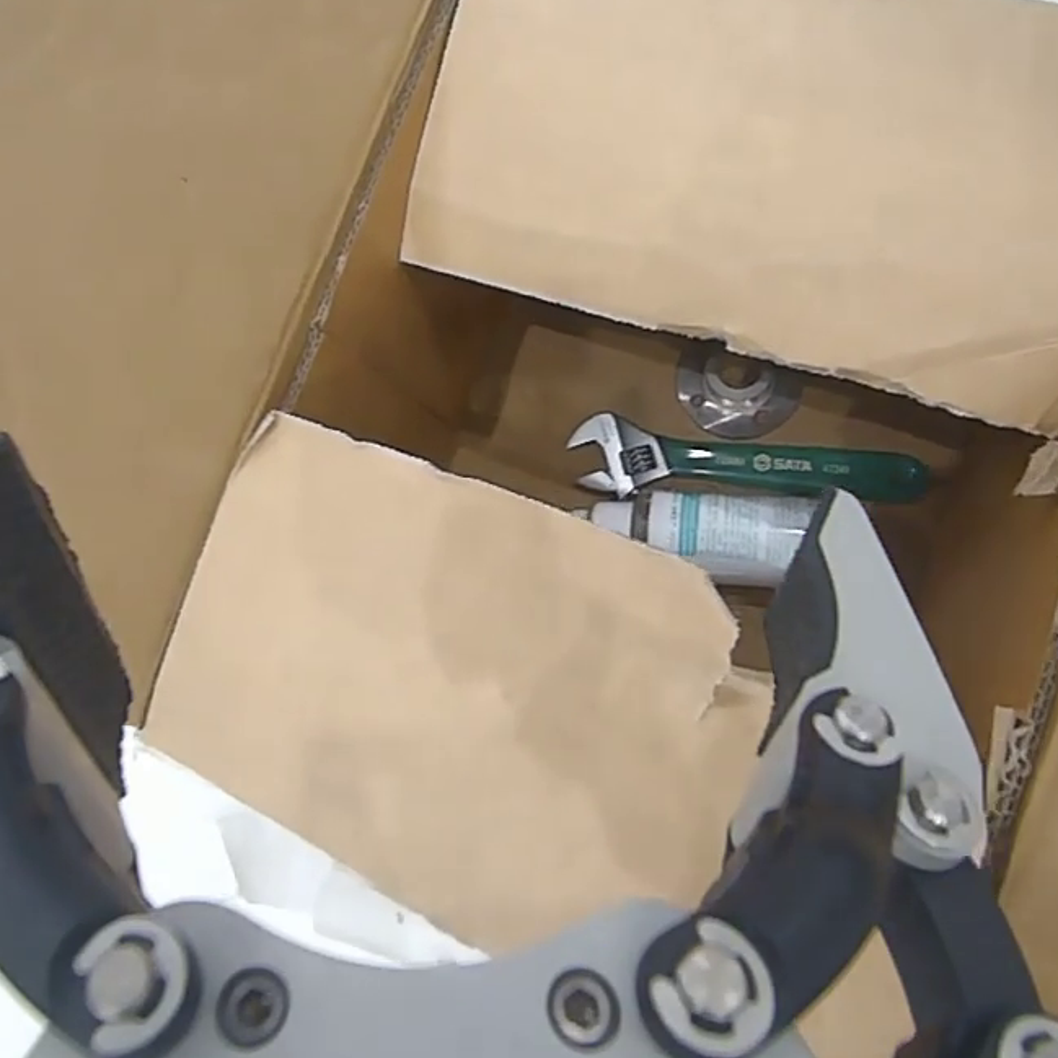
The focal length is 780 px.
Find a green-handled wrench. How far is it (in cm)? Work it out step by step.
Pixel: (633, 460)
Edge pixels: (602, 453), (918, 498)
Span in pixels = √((918 − 602)² + (498 − 453)²) = 319 px
Real span ≈ 13.3 cm
Distance from the camera = focal length × real span / span in pixels = 780 × 13.3 / 319 = 32.5 cm
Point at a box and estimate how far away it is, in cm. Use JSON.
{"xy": [359, 198], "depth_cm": 27.7}
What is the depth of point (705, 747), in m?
0.20
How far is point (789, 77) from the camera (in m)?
0.24
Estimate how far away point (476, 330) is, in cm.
38.2
